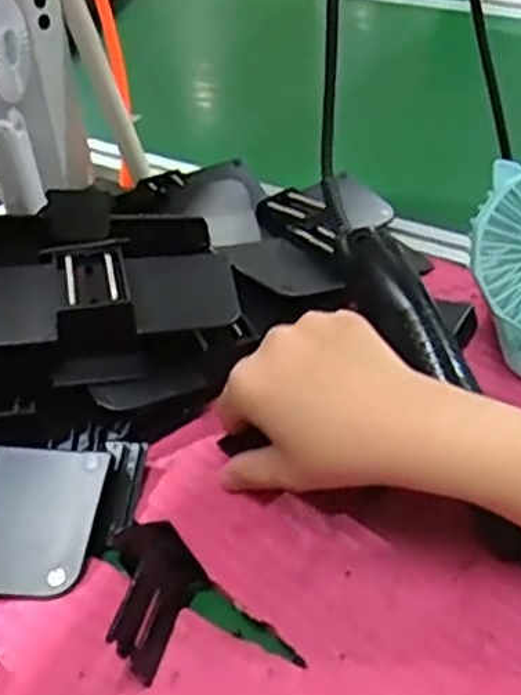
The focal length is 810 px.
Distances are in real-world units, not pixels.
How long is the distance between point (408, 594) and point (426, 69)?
1040 millimetres

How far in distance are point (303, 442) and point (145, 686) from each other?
12.1cm

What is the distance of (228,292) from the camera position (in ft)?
1.56

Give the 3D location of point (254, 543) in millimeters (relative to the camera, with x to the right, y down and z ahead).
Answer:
(-2, 95, 400)

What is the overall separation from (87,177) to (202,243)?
7.29 inches

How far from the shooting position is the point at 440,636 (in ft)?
1.16

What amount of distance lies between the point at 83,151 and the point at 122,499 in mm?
399

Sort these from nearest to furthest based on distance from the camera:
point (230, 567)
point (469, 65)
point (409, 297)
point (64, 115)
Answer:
point (230, 567) < point (409, 297) < point (64, 115) < point (469, 65)

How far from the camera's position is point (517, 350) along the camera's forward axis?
47.4 cm

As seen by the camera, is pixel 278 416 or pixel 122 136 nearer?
pixel 278 416

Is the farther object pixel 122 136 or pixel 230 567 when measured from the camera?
pixel 122 136

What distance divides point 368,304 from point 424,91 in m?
0.94

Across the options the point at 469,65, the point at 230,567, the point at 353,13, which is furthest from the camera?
the point at 353,13

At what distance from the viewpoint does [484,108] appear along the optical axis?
118.6 centimetres

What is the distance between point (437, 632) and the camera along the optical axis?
357 mm

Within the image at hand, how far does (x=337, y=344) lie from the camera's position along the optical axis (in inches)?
14.70

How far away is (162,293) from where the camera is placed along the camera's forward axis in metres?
0.46

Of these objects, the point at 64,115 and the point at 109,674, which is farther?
the point at 64,115

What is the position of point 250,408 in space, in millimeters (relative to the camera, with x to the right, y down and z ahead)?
(-4, 28, 374)

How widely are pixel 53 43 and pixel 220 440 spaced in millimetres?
380

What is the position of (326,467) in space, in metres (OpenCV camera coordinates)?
(0.030, 0.054, 0.364)

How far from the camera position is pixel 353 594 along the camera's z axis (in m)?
0.37

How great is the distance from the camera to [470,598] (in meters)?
0.37
